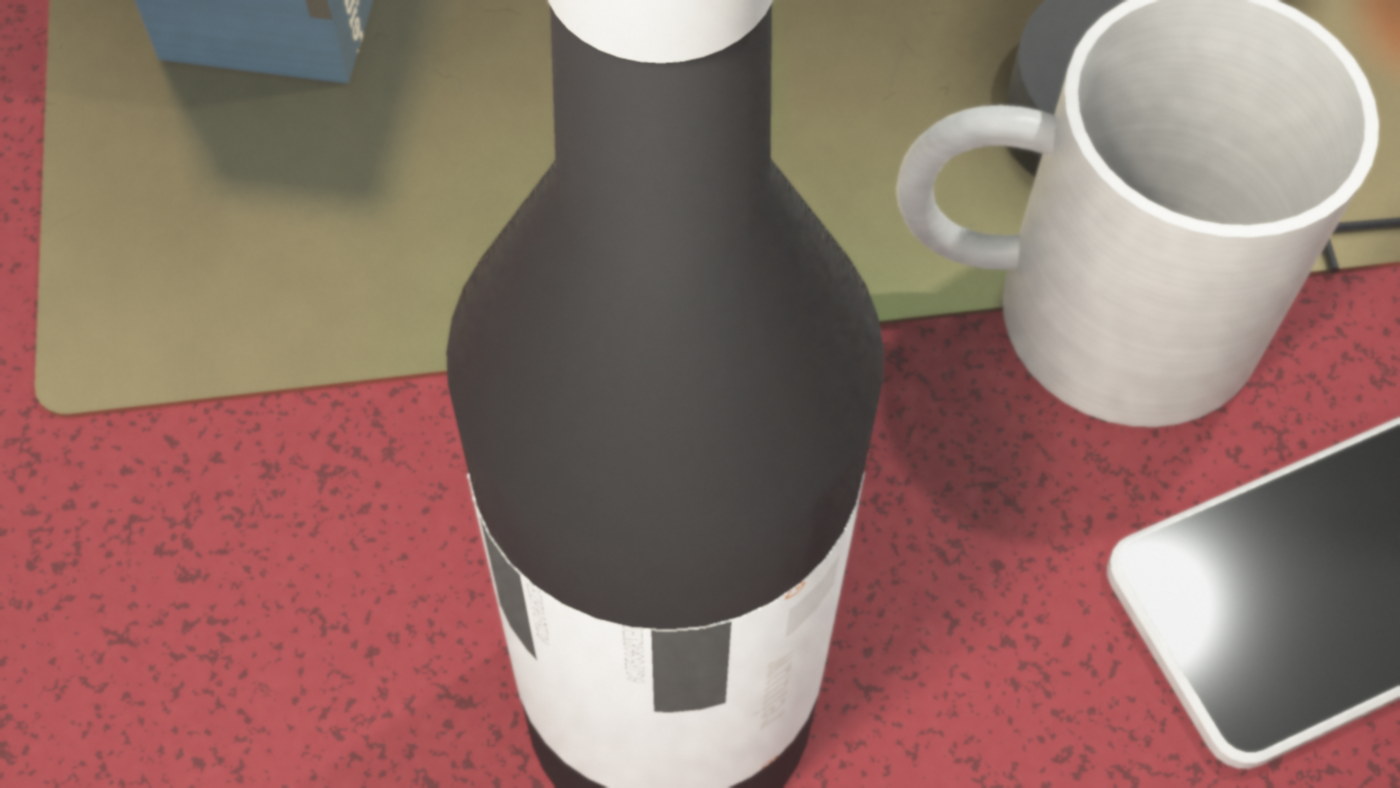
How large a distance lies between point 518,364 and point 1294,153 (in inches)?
11.12

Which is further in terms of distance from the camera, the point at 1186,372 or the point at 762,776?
the point at 1186,372

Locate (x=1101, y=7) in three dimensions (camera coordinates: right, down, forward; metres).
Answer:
(0.124, -0.119, 0.565)

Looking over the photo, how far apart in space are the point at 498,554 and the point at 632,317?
0.286ft

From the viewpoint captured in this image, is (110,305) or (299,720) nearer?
(299,720)

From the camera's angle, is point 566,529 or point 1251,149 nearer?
point 566,529

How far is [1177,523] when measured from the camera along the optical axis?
49.8 centimetres

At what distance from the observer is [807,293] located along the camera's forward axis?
285 mm

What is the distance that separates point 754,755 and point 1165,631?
130mm

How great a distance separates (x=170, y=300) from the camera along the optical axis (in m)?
0.534

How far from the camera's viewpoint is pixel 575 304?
0.898 feet

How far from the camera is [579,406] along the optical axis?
11.19 inches

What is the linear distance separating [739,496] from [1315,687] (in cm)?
24.5

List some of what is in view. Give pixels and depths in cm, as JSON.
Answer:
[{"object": "mug", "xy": [1191, 147], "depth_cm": 52.0}]

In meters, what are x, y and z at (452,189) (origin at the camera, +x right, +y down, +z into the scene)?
(-0.075, -0.062, 0.554)

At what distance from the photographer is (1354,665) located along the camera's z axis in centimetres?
47.9

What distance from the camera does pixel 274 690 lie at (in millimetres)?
481

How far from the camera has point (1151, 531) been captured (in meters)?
0.497
